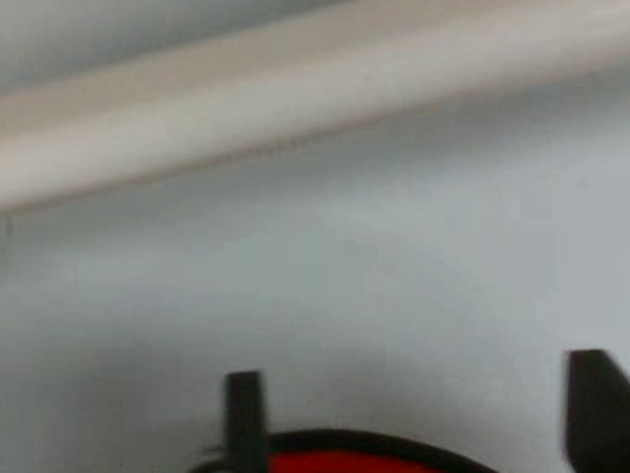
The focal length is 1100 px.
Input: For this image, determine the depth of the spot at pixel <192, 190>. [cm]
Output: The spot at pixel <192, 190> sits about 31.4cm away.
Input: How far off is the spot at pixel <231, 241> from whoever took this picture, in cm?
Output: Around 31.0cm.
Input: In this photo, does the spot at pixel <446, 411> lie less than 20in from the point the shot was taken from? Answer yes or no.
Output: Yes.
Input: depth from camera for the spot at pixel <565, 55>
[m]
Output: About 0.186m.
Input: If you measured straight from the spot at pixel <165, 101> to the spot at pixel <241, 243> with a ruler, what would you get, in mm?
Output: Just about 128mm.
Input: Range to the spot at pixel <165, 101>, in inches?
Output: Looks like 7.3in.
